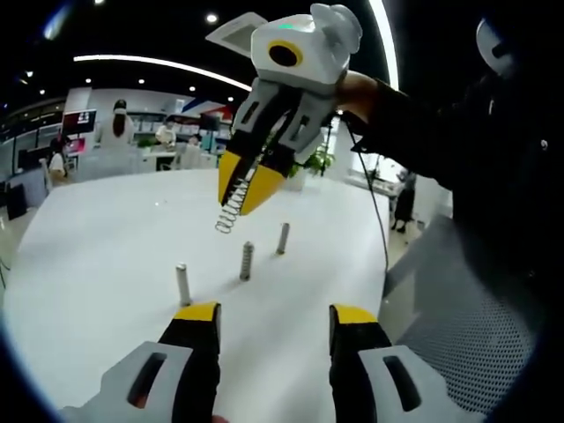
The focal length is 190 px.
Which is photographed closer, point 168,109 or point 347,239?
point 347,239

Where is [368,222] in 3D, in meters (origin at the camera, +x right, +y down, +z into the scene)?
(0.341, 0.016, 0.665)

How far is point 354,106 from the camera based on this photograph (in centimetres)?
18.4

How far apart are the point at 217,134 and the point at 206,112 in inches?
40.05

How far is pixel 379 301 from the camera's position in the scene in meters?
0.244

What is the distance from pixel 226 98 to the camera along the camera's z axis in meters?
4.228

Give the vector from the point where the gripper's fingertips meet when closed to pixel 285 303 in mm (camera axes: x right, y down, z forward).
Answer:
(3, 52, 109)

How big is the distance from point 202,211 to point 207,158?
2.977m

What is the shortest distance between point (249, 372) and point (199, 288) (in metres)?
0.129

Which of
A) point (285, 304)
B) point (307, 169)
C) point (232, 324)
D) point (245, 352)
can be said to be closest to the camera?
point (245, 352)

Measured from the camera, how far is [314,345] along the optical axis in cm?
16.7

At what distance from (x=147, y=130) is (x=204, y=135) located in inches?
60.15

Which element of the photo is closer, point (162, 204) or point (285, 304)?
point (285, 304)

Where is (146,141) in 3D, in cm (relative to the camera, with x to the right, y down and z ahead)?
(-289.2, -166.8, 302.8)

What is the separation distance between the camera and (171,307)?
173mm

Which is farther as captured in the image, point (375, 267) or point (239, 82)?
point (239, 82)

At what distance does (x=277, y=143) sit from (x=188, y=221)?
334 millimetres

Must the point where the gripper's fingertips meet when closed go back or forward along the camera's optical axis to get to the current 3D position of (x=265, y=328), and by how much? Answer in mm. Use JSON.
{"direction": "forward", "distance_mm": 66}

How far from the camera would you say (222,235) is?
36.8 cm

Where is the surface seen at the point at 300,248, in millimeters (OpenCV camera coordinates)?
(42, 61, 381)

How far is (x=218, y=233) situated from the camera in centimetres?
37.1

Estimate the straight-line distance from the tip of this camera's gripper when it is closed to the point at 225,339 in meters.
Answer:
0.097

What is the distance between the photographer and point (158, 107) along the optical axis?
3304 mm

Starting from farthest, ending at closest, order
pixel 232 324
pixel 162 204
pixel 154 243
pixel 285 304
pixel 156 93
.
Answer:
pixel 156 93, pixel 162 204, pixel 154 243, pixel 285 304, pixel 232 324

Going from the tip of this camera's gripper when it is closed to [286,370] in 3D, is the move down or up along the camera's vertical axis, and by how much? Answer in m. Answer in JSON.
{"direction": "down", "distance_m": 0.085}

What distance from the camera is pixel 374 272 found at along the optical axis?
326mm

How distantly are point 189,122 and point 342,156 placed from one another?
3880 mm
